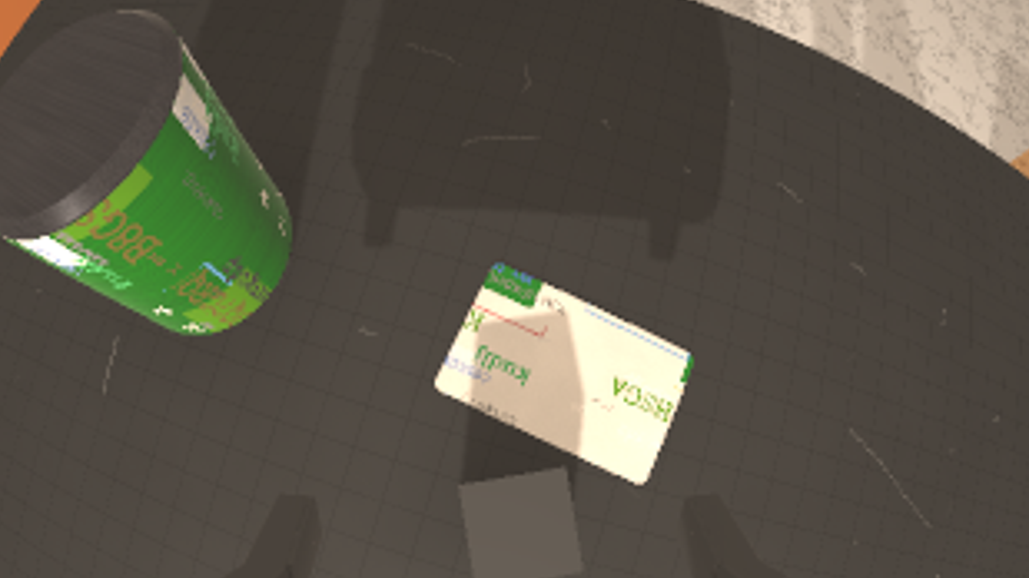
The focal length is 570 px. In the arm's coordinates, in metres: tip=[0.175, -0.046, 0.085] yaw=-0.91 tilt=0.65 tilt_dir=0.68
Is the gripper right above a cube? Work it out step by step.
Cube: pixel (519, 526)
Where the gripper would land if lowered vertically: (498, 513)
Offset right in the picture: about 0.006 m
Offset up in the picture: about -0.004 m
Picture right, in the arm's axes = (cos(yaw), sin(yaw)) = (cos(-0.91), sin(-0.91)) = (0.614, -0.790)
Picture up, in the arm's axes = (-sin(yaw), cos(yaw)) = (0.790, 0.614)
Move = offset right * picture right + offset up * picture up = 0.006 * (0.614, -0.790) + (-0.004) * (0.790, 0.614) = (0.001, -0.007) m
New position = tip + move = (0.175, -0.046) + (0.001, -0.007) = (0.176, -0.053) m
Distance to move = sqrt(0.001^2 + (-0.007)^2) = 0.007 m
Lined up (within 0.02 m)? 0.007 < 0.02, so yes
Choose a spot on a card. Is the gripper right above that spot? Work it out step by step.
Card: pixel (565, 373)
Where the gripper would land if lowered vertically: (498, 513)
Offset right in the picture: about 0.025 m
Offset up in the picture: about 0.049 m
Picture right, in the arm's axes = (cos(yaw), sin(yaw)) = (cos(-0.91), sin(-0.91)) = (0.614, -0.790)
Picture up, in the arm's axes = (-sin(yaw), cos(yaw)) = (0.790, 0.614)
Move = offset right * picture right + offset up * picture up = 0.025 * (0.614, -0.790) + 0.049 * (0.790, 0.614) = (0.054, 0.010) m
New position = tip + move = (0.175, -0.046) + (0.054, 0.010) = (0.229, -0.036) m
Distance to move = sqrt(0.054^2 + 0.010^2) = 0.055 m
Lined up (within 0.02 m)? 0.055 >= 0.02, so no
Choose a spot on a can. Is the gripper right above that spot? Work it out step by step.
Can: pixel (131, 177)
Where the gripper would land if lowered vertically: (498, 513)
Offset right in the picture: about -0.089 m
Offset up in the picture: about 0.076 m
Picture right, in the arm's axes = (cos(yaw), sin(yaw)) = (cos(-0.91), sin(-0.91)) = (0.614, -0.790)
Picture up, in the arm's axes = (-sin(yaw), cos(yaw)) = (0.790, 0.614)
Move = offset right * picture right + offset up * picture up = -0.089 * (0.614, -0.790) + 0.076 * (0.790, 0.614) = (0.005, 0.117) m
New position = tip + move = (0.175, -0.046) + (0.005, 0.117) = (0.180, 0.071) m
Distance to move = sqrt(0.005^2 + 0.117^2) = 0.117 m
Lined up (within 0.02 m)? 0.117 >= 0.02, so no
